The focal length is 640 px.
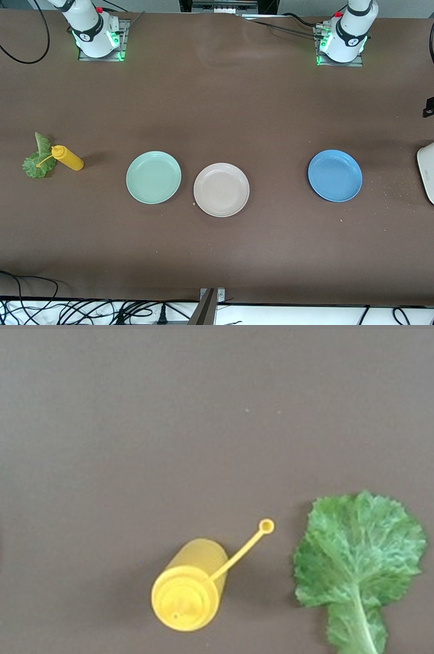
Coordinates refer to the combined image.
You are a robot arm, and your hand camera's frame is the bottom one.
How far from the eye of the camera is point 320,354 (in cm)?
56.6

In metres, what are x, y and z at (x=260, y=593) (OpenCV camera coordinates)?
(0.040, 0.095, 0.584)

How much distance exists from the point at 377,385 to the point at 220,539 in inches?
7.61

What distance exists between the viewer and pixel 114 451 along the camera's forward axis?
1.913 ft

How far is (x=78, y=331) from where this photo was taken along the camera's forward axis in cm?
57.8

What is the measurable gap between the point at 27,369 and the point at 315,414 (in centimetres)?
25.7

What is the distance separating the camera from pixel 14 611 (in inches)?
23.60

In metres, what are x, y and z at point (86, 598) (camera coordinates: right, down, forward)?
(-0.121, 0.101, 0.594)

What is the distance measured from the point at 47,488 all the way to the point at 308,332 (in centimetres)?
26.9

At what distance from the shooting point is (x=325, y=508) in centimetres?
56.2

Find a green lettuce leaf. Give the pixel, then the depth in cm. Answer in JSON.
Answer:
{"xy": [357, 562], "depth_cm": 55.5}

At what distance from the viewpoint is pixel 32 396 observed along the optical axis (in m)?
0.584

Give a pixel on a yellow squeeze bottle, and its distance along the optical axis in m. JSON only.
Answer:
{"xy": [189, 585], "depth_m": 0.434}

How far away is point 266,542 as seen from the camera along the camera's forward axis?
1.902 ft

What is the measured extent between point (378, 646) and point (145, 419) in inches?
11.49

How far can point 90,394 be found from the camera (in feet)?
1.906
